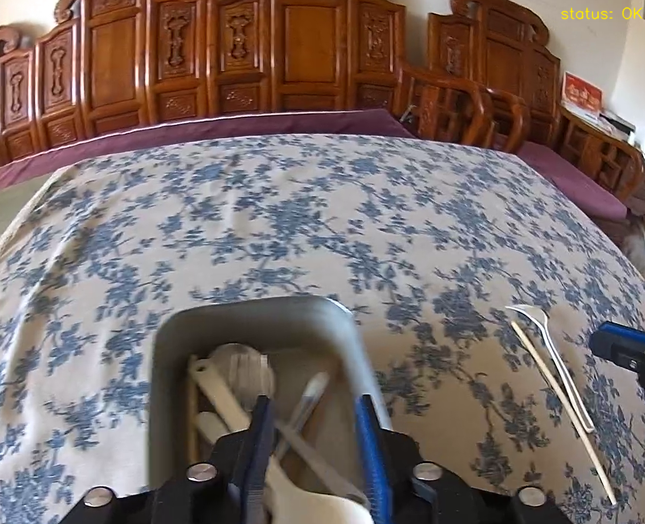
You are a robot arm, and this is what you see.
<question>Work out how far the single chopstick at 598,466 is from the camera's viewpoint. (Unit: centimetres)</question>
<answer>17.1 centimeters</answer>
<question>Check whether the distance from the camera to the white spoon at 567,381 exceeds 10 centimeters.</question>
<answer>yes</answer>
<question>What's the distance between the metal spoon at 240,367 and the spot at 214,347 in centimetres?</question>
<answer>2.8 centimeters</answer>
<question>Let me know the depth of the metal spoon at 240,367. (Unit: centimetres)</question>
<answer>21.0 centimeters</answer>
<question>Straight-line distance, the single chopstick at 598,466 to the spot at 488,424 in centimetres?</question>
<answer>11.0 centimeters</answer>
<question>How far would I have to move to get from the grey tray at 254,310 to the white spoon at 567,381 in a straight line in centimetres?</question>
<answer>26.7 centimeters</answer>
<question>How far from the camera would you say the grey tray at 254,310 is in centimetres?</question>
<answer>21.7 centimeters</answer>
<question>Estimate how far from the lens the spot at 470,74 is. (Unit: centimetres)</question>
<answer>118.3 centimeters</answer>
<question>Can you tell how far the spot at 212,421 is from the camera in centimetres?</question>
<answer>18.4 centimeters</answer>
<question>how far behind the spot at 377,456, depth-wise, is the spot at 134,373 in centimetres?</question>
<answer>13.7 centimeters</answer>
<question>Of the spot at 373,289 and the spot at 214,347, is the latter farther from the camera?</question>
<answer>no</answer>
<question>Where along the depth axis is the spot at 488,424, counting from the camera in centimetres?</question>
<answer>20.9 centimeters</answer>
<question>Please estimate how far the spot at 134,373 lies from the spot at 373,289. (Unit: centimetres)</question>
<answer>21.1 centimeters</answer>
